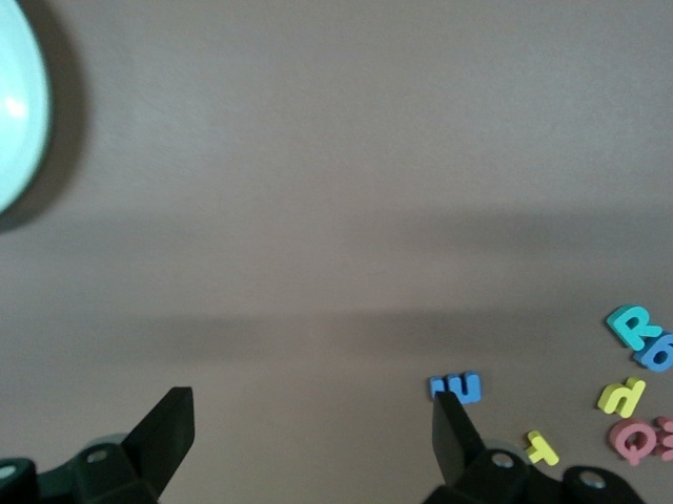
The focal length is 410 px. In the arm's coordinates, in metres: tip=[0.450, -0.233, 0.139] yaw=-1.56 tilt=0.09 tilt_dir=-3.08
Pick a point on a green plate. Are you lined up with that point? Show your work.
Green plate: at (19, 114)
Where the gripper would land: (325, 303)
Gap right in the image ~ -0.201 m
Gap up in the image ~ 0.139 m
Image right, in the arm's axes = (cos(yaw), sin(yaw)) = (cos(-1.56), sin(-1.56)) = (0.011, -1.000)
Image up, in the arm's axes = (-sin(yaw), cos(yaw)) = (1.000, 0.011)
Move = gap right * image right + gap up * image up = -0.201 * (0.011, -1.000) + 0.139 * (1.000, 0.011) = (0.137, 0.203) m
Goal = tip + move = (0.450, -0.233) + (0.137, 0.203) = (0.587, -0.030) m
Length of the move = sqrt(0.137**2 + 0.203**2) = 0.245 m
Lined up (within 0.02 m)? 0.245 >= 0.02, so no
